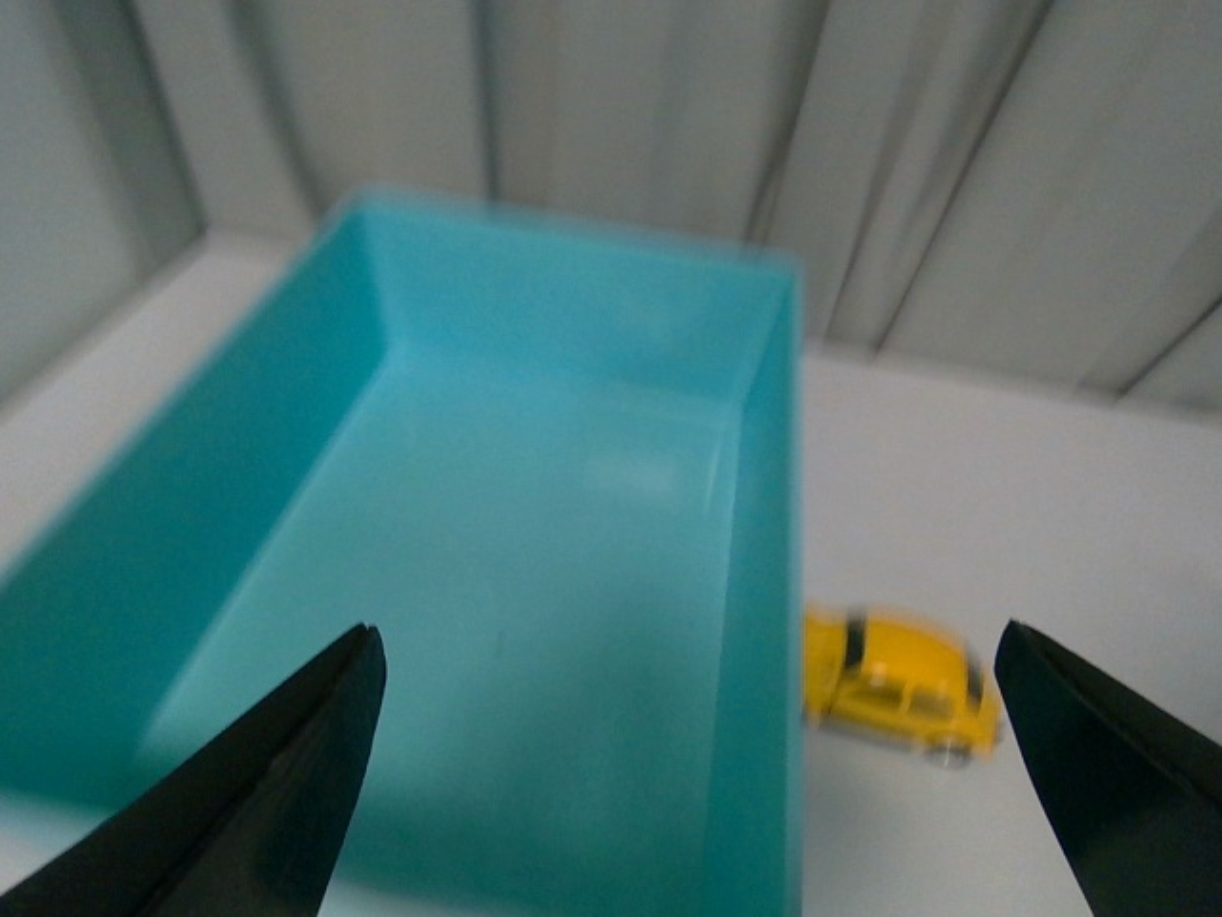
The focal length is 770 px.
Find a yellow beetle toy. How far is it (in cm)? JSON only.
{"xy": [902, 684], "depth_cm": 29.9}
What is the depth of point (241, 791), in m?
0.068
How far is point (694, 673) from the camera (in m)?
0.333
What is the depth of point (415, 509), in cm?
38.5
